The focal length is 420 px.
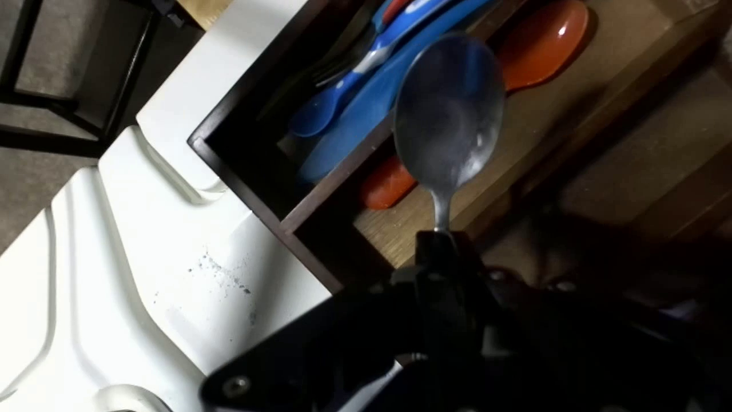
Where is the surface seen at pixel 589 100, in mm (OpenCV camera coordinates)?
(121, -60, 232)

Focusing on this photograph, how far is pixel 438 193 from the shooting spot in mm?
157

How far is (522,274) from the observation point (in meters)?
0.260

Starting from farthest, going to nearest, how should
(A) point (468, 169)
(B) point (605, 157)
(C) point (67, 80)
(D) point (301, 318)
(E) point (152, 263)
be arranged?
(C) point (67, 80) → (E) point (152, 263) → (B) point (605, 157) → (A) point (468, 169) → (D) point (301, 318)

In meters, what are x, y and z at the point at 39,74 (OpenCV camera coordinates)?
(-1.015, -0.415, 1.294)

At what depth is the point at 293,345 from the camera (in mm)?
97

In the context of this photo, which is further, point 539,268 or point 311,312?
point 539,268

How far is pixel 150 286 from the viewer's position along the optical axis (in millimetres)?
312

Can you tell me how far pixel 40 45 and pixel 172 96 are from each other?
131.4 cm

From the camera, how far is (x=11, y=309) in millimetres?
377

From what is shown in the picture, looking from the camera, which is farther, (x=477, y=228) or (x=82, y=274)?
(x=82, y=274)

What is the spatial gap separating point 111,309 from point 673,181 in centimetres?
38.9

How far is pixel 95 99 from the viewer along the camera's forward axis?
125.7cm

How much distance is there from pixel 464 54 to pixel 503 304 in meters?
0.080

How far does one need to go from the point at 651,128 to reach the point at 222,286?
0.289 meters

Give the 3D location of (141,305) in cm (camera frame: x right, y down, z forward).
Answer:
(-17.0, 7.2, 31.3)

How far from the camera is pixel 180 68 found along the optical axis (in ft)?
1.164

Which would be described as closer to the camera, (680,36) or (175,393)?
(680,36)

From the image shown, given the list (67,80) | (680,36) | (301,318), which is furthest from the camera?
(67,80)

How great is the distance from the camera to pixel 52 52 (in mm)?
1277

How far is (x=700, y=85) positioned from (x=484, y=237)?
0.144m

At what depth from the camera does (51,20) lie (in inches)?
49.66

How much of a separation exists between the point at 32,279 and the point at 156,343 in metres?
0.160
